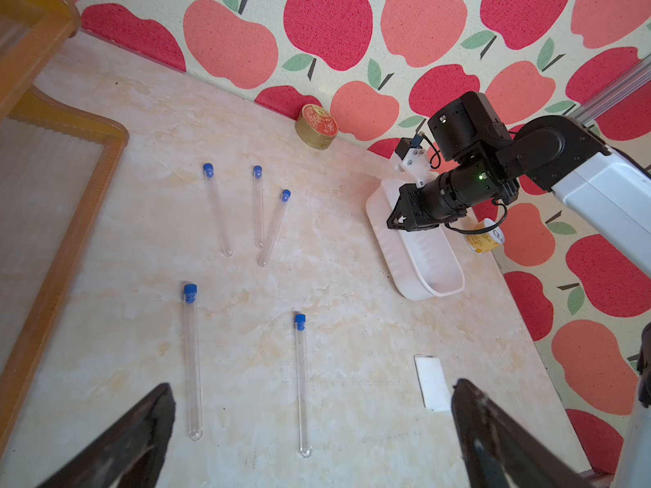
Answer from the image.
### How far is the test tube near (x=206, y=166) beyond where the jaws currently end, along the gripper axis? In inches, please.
15.6 in.

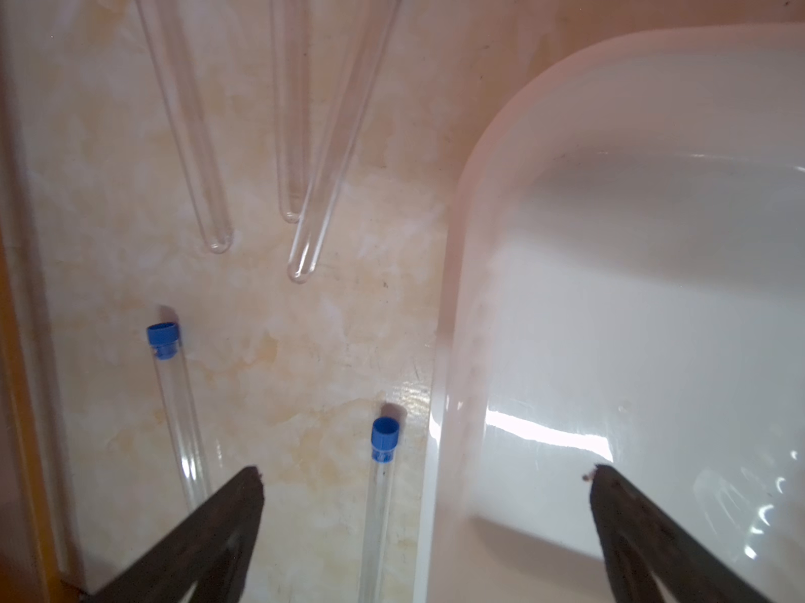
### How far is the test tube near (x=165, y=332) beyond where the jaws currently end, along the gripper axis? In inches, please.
4.6 in.

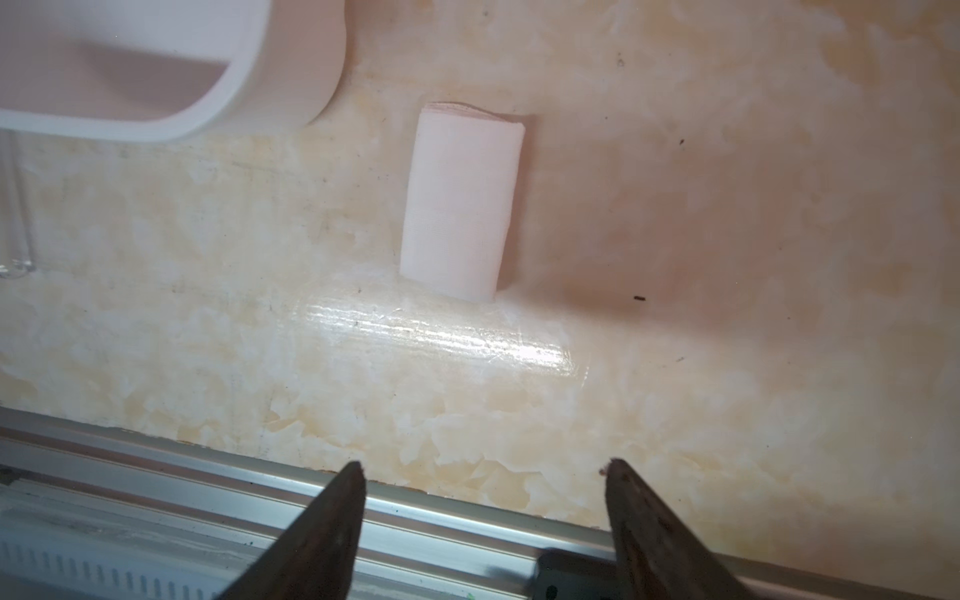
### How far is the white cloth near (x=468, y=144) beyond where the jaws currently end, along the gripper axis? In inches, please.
4.0 in.

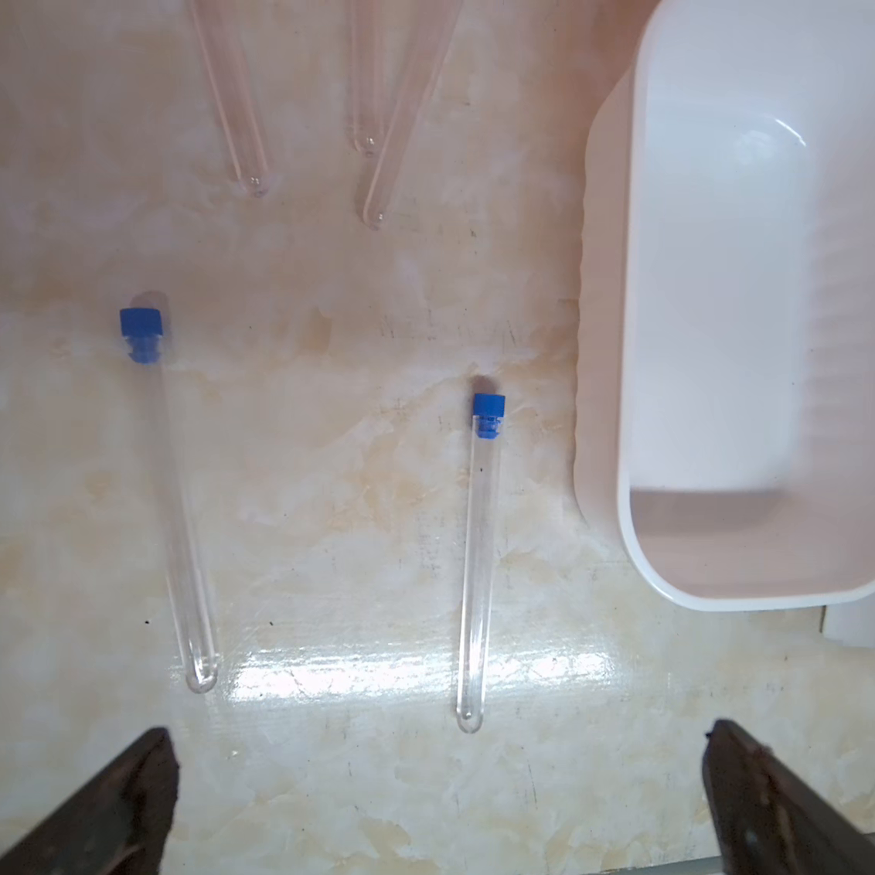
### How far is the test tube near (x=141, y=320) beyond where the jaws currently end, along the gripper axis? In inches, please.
6.2 in.

